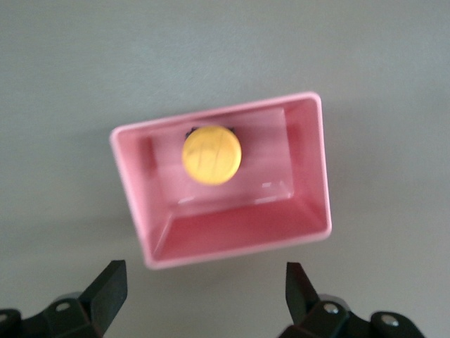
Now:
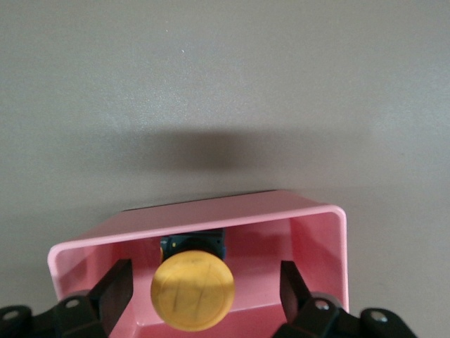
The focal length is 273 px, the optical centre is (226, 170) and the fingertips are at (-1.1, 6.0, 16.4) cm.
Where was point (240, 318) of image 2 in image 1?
[252, 210]
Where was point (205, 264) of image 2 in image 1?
[219, 133]
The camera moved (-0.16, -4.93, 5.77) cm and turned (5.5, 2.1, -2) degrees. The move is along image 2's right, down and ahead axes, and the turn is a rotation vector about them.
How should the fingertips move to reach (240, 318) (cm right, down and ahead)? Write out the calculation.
Match in image 1: (252, 210)
Lens distortion: small
Corrected for the turn = (252, 210) rotated by (-5.5, -2.1, 2) degrees = (240, 238)
Parallax in y = 238 - 318 = -80 px
Pixels from centre = 238 - 170 = 68 px
Depth = (focal length × move down - pixels from centre × move ahead) / parallax = (273 × (-4.93) - 68 × 5.77) / (-80) = (-1345.89 - 392.36) / (-80) = -1738.25 / (-80) = 21.7 cm
Right of the camera ≈ 1.1 cm
Down from the camera ≈ 11.9 cm
Offset = (right, down, depth) - fingertips = (1.1, 11.9, 21.7) - (-1.1, 6.0, 16.4) = (2.2, 5.9, 5.3) cm
Between the fingers? no
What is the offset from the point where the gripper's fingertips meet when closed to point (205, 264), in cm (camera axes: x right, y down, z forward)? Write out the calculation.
Match in image 1: (219, 133)
Lens distortion: small
Corrected for the turn = (219, 133) rotated by (-5.5, -2.1, 2) degrees = (210, 159)
Parallax in y = 159 - 264 = -105 px
Pixels from centre = 159 - 170 = -11 px
Depth = (focal length × move down - pixels from centre × move ahead) / parallax = (273 × (-4.93) - (-11) × 5.77) / (-105) = (-1345.89 - (-63.47)) / (-105) = -1282.42 / (-105) = 12.2 cm
Right of the camera = (x - centre x) × depth / focal length = (205 - 226) × 12.2 / 273 = -0.9 cm
Down from the camera = (y - centre y) × depth / focal length = (264 - 170) × 12.2 / 273 = 4.2 cm
Offset = (right, down, depth) - fingertips = (-0.9, 4.2, 12.2) - (-1.1, 6.0, 16.4) = (0.2, -1.8, -4.2) cm
Between the fingers? no
